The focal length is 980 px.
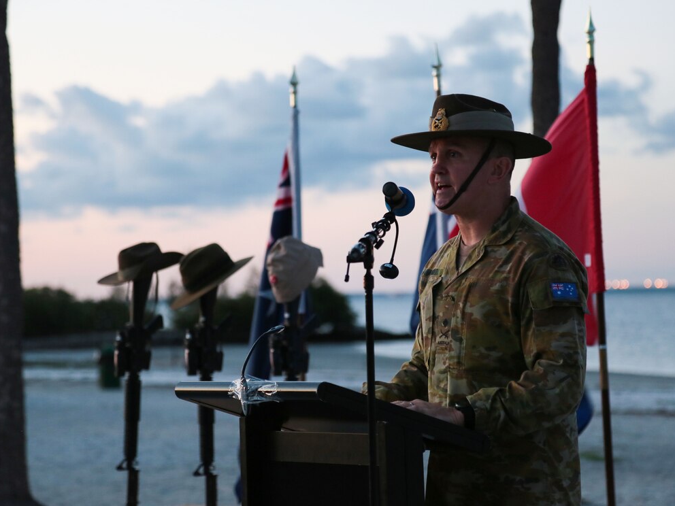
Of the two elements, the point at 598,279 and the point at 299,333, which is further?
the point at 299,333

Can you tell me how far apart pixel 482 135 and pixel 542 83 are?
5.92 meters

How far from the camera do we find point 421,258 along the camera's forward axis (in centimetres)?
779

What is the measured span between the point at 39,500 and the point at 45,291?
110 feet

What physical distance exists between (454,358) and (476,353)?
96 mm

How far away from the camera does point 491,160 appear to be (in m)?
3.08

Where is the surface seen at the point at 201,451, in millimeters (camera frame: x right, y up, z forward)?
(-941, -1375, 6786)

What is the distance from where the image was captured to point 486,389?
2.77 metres

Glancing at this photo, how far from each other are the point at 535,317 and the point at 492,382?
28 cm

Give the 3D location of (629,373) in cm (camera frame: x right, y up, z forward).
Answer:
(880, -365, 2965)

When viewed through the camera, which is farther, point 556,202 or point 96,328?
point 96,328

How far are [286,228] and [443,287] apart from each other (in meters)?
5.35

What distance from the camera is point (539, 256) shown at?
2882 millimetres

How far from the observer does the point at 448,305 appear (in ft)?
10.3

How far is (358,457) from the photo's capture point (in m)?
2.61

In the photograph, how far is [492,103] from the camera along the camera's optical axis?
314 cm

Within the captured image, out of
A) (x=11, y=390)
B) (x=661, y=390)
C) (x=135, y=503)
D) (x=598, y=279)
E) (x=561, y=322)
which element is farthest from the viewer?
(x=661, y=390)

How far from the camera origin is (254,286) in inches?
1469

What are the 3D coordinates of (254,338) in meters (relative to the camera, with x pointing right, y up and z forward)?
(-0.64, -0.66, 7.59)

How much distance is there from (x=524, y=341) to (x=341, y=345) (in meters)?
42.8

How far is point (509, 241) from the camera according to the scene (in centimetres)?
299

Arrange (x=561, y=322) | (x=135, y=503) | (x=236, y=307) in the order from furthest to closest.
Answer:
1. (x=236, y=307)
2. (x=135, y=503)
3. (x=561, y=322)

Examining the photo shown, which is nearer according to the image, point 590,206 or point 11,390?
point 590,206
